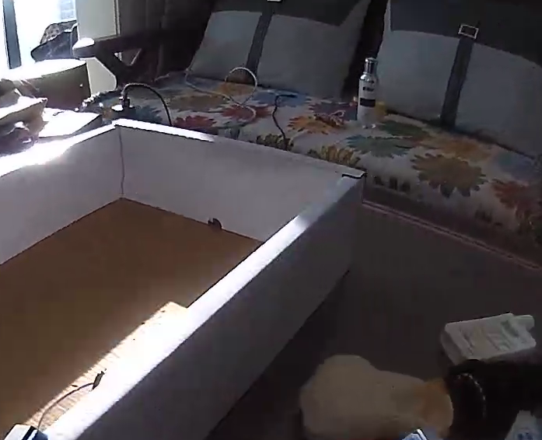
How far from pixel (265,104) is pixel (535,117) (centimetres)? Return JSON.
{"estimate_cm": 73.9}
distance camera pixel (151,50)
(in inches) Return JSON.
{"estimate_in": 62.5}
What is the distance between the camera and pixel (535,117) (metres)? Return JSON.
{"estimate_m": 1.125}
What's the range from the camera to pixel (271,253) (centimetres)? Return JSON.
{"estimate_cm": 30.5}
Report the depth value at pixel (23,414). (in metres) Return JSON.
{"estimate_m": 0.284}
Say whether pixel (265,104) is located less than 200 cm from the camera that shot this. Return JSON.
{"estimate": true}
